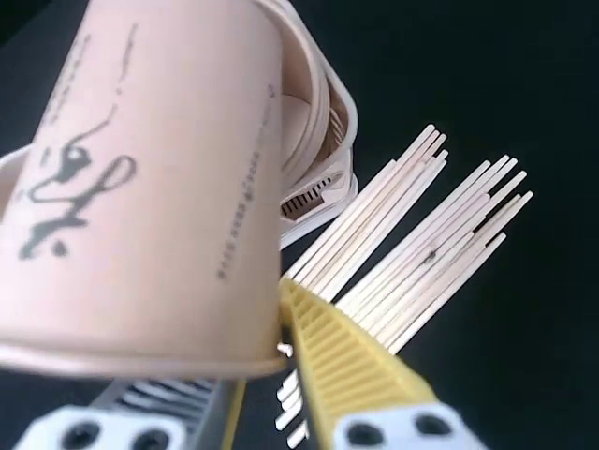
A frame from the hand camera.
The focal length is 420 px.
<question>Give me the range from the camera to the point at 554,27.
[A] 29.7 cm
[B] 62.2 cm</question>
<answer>A</answer>
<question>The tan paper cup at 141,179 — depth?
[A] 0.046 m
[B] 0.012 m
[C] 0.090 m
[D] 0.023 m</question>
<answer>C</answer>
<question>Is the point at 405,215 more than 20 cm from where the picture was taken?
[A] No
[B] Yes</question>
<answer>B</answer>
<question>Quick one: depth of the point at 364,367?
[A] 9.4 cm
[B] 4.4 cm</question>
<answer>A</answer>
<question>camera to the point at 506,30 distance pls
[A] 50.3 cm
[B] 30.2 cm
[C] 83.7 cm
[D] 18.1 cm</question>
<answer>B</answer>
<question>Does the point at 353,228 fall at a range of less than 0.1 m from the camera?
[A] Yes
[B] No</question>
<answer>B</answer>
